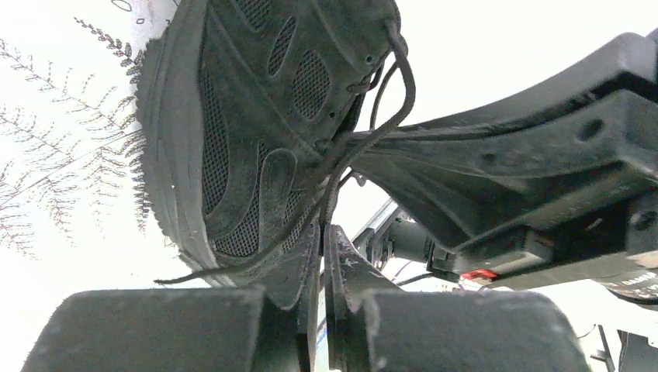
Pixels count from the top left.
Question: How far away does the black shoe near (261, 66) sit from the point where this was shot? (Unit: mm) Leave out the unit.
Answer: 141

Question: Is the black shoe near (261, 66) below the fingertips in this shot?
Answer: no

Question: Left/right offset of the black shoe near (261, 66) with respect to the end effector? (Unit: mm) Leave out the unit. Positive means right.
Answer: -27

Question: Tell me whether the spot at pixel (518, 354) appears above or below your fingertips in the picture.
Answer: below

